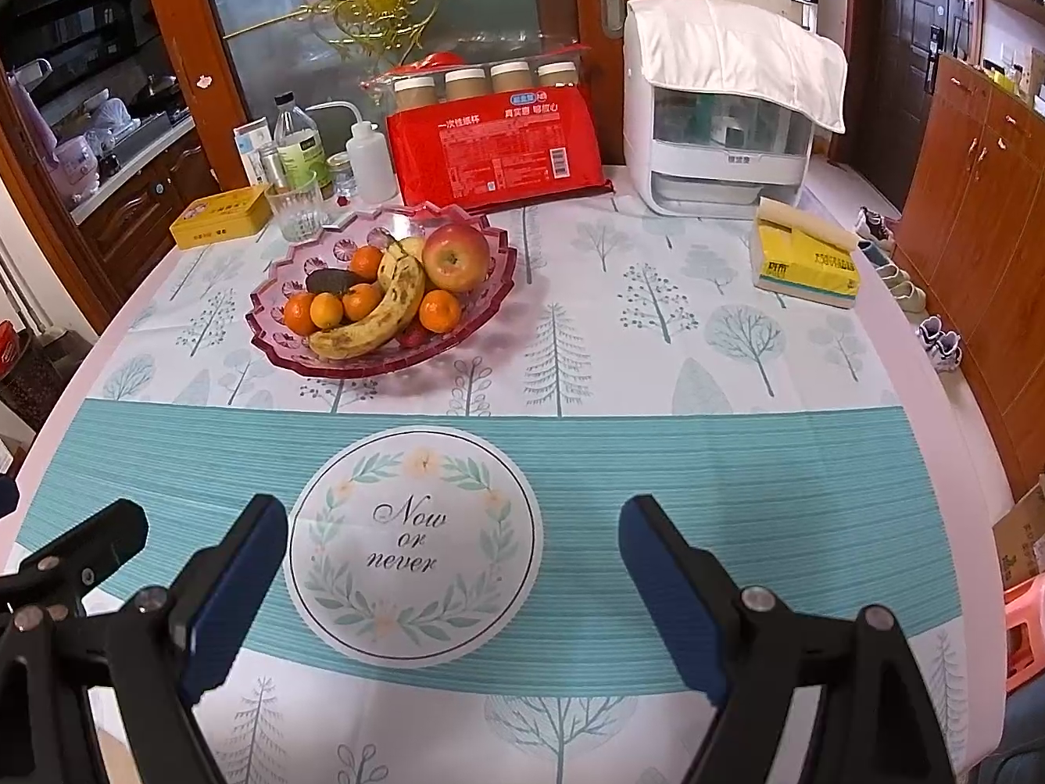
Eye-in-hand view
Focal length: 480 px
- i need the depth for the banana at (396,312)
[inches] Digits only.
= 17.1
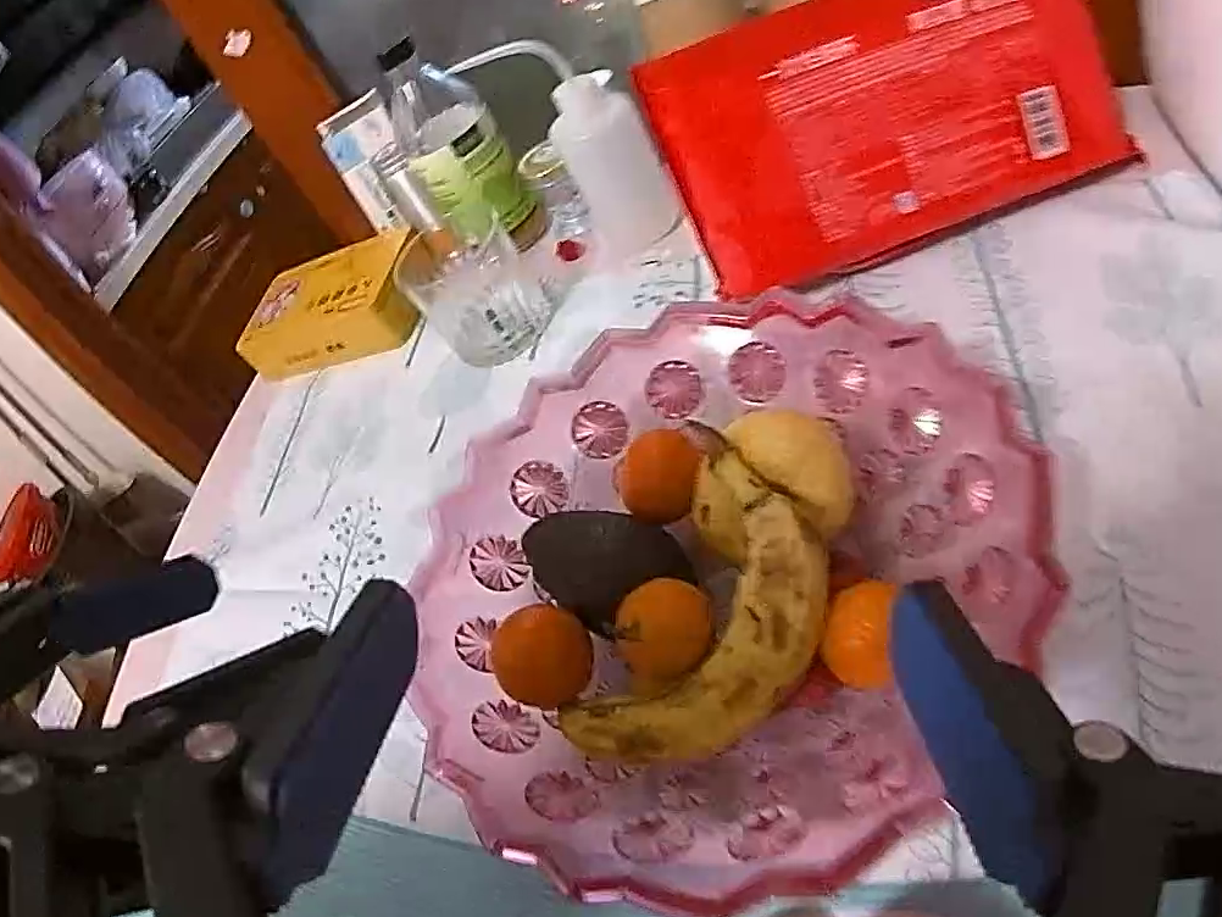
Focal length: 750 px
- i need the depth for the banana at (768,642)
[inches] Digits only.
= 9.9
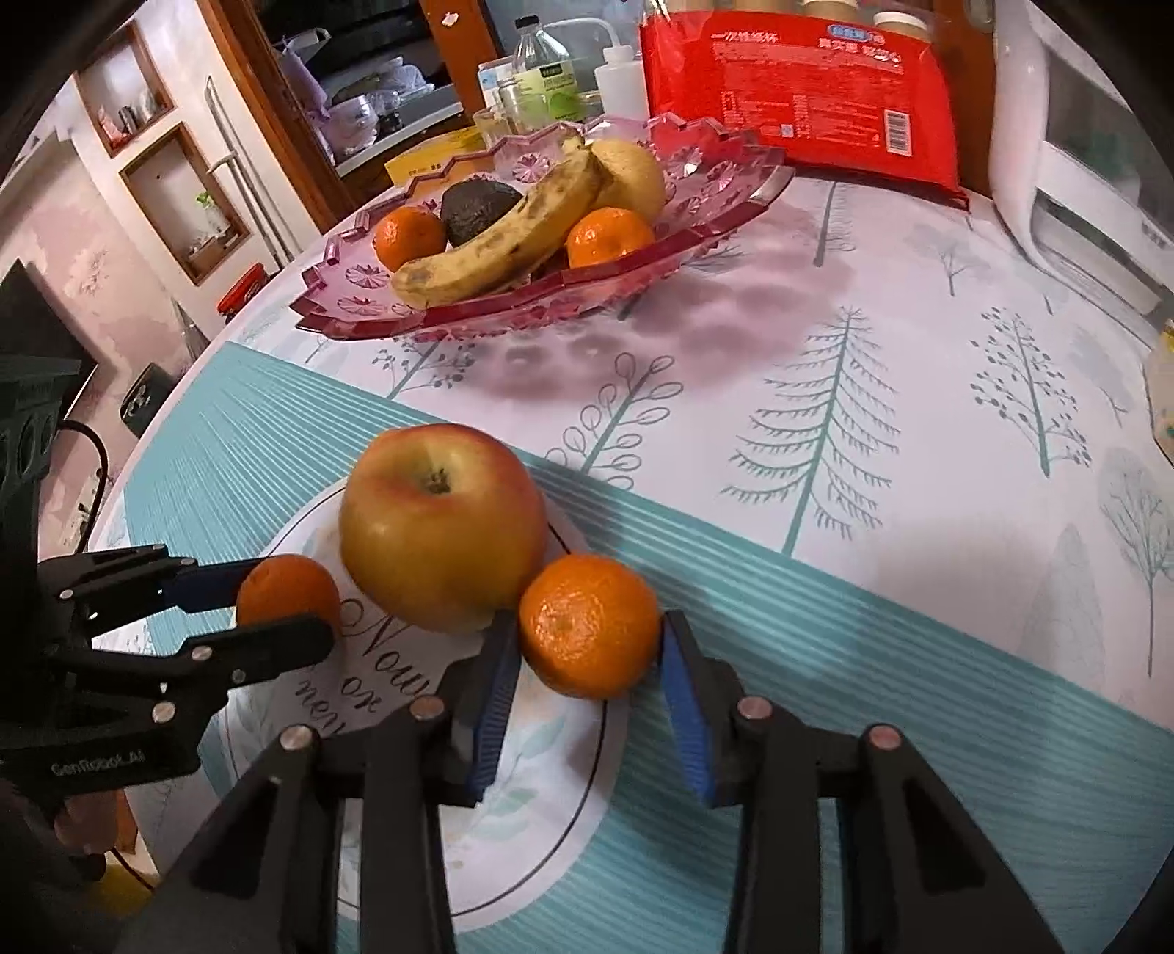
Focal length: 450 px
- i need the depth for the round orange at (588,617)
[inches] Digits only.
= 4.2
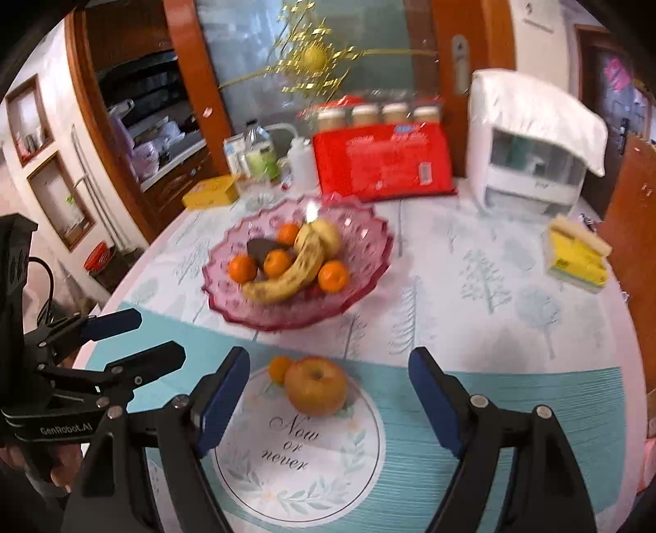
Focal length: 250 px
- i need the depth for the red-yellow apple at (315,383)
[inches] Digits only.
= 8.6
